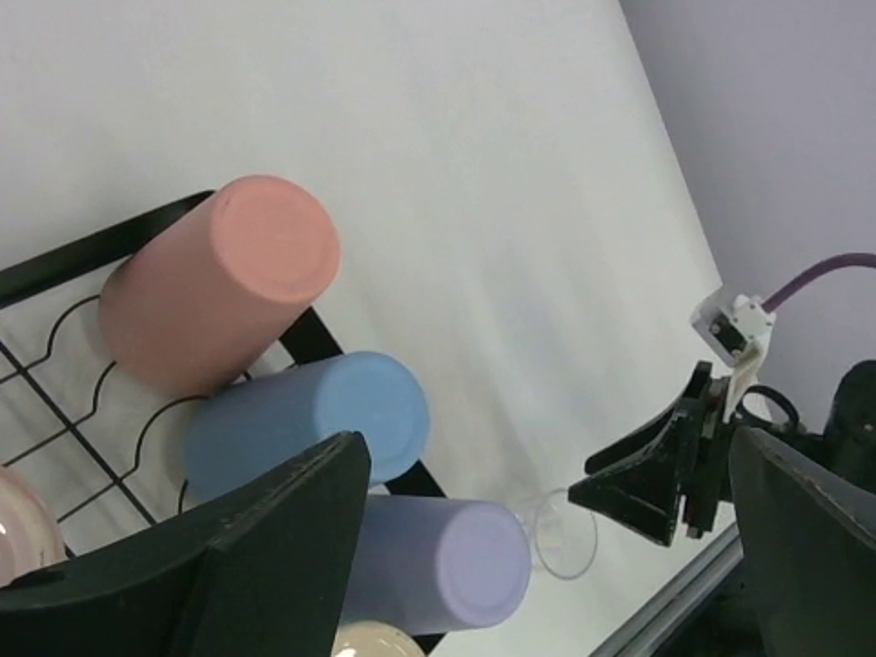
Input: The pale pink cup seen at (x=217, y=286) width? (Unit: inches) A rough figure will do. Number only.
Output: 3
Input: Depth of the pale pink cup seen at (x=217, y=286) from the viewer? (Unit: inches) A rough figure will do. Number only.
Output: 12
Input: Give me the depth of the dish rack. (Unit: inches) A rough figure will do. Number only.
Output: 14
